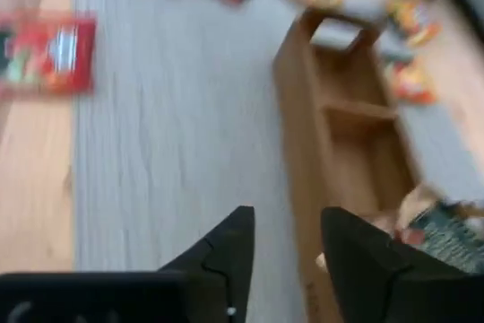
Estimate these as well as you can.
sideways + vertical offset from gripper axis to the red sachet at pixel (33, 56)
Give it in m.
0.158 meters to the left, 0.055 meters up

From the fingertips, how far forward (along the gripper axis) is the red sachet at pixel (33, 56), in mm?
105 millimeters

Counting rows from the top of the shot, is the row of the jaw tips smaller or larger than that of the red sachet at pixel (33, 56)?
larger

